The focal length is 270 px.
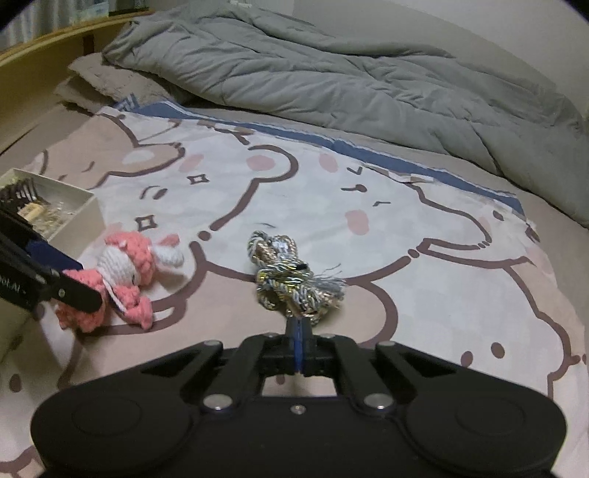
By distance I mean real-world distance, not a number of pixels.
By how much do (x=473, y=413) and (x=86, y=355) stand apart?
25.2 centimetres

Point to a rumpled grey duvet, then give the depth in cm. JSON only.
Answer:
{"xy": [331, 77], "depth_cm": 55.2}

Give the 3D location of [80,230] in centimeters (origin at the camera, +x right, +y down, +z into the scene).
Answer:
(-24.3, -2.8, 23.0)

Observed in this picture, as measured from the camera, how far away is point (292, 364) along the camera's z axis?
97 millimetres

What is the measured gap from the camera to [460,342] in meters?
0.218

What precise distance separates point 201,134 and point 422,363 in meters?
0.473

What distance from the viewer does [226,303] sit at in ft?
0.751

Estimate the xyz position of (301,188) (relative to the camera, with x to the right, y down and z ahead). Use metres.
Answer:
(0.001, -0.089, 0.354)

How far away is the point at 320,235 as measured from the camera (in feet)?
0.984

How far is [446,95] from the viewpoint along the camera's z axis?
51.7 cm

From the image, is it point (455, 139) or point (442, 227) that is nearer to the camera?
point (442, 227)

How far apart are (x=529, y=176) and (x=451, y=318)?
564 mm

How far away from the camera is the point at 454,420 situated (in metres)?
0.044

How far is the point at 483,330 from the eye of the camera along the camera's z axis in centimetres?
22.7

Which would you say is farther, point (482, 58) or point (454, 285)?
point (482, 58)

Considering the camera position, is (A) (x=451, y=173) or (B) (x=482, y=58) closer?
(A) (x=451, y=173)

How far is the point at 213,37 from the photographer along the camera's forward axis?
1.847 feet

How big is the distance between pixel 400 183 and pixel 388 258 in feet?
0.547
